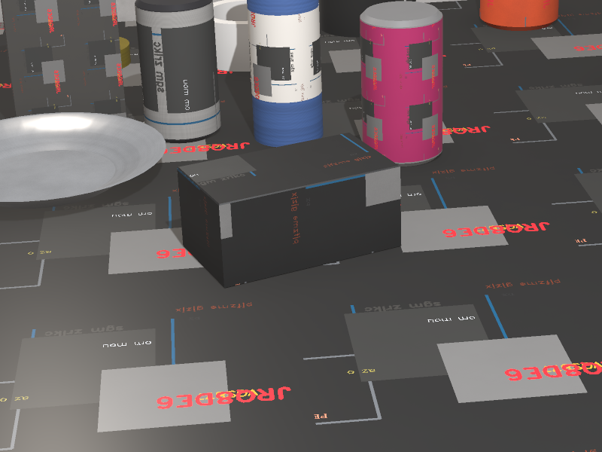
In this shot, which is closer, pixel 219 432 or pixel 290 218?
pixel 219 432

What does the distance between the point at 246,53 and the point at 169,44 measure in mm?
217

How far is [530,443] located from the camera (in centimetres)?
80.5

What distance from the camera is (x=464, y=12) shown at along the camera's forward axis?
5.230ft

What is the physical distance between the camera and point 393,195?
1.027 metres

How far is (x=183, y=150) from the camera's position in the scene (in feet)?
4.070

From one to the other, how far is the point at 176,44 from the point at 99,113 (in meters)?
0.102

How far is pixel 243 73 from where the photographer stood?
142.7 cm

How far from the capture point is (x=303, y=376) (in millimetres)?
882

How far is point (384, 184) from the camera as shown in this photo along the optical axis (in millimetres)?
1021

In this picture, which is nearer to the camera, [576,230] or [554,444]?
[554,444]

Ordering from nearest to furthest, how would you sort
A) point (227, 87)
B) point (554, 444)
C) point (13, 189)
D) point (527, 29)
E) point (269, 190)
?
point (554, 444) → point (269, 190) → point (13, 189) → point (227, 87) → point (527, 29)

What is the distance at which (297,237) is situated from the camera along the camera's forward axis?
3.299 feet

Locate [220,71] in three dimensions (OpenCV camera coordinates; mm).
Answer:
(-80, -152, 1437)

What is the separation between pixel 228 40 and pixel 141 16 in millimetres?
212

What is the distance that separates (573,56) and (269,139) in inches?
14.47

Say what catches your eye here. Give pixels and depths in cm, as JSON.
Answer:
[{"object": "box", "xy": [289, 208], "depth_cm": 99.4}]

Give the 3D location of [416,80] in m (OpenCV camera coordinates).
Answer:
(0.091, -0.115, 1.155)
